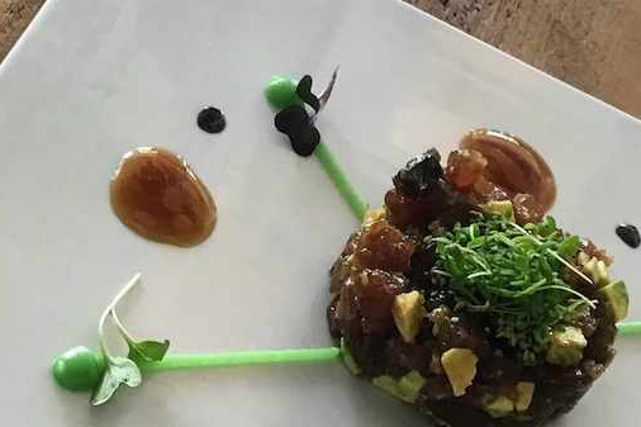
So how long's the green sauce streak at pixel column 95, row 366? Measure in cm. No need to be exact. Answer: 7 centimeters
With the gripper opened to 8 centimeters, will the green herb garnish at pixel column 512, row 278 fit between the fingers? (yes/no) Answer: Yes
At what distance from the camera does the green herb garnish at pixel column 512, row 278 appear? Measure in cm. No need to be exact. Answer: 48 centimeters
